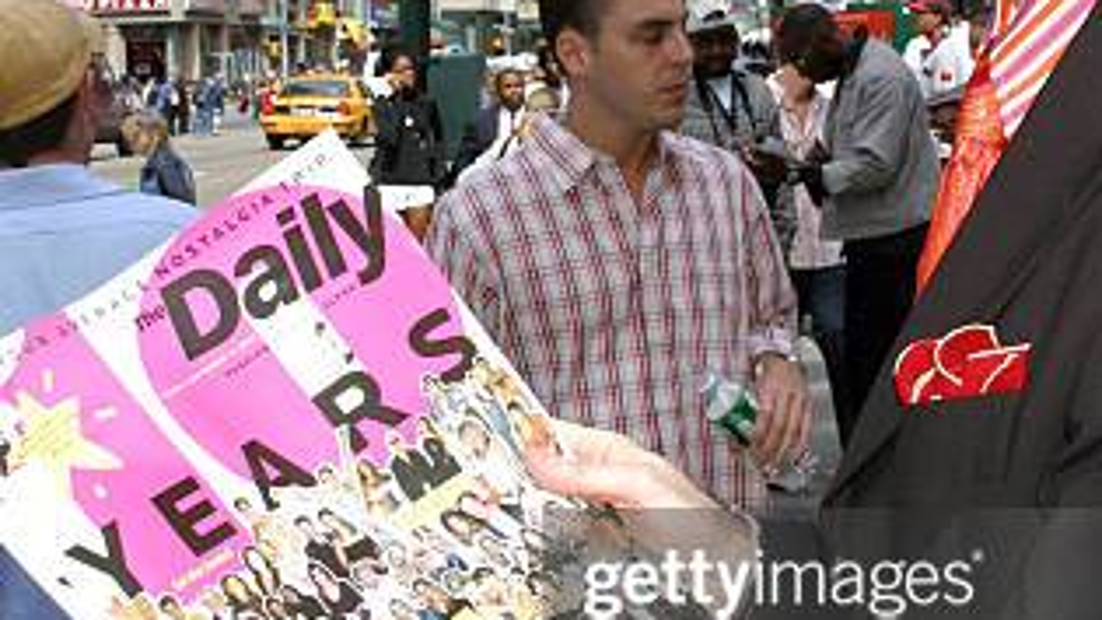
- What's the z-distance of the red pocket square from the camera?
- About 2.13 m from the camera.
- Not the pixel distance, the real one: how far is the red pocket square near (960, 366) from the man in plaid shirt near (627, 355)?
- Estimated: 2.11 m.
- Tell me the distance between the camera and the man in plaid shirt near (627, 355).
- Close to 4.23 m.
